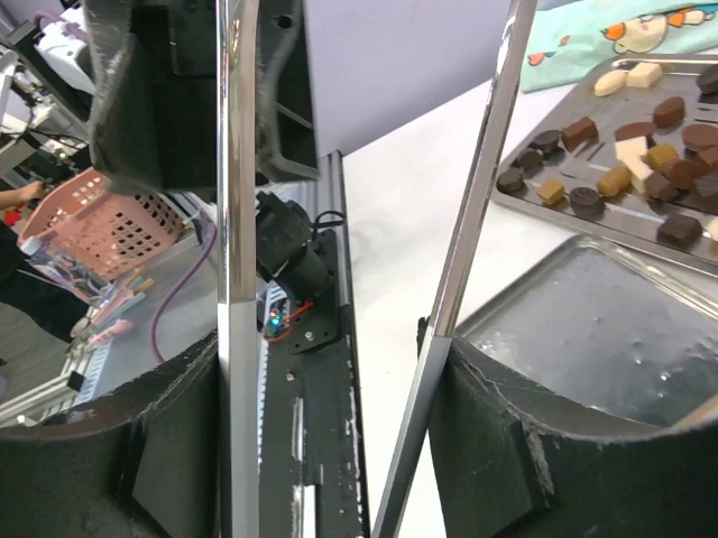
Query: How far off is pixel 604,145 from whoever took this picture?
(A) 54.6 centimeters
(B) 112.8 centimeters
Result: A
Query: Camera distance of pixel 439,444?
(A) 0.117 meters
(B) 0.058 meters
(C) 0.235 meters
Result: A
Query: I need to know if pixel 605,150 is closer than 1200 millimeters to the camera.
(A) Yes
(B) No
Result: A
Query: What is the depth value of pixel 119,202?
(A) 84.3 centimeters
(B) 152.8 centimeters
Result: A
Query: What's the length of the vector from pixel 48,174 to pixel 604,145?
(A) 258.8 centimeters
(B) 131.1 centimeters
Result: B
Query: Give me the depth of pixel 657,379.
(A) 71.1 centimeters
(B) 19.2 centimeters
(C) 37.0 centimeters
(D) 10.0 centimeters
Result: C
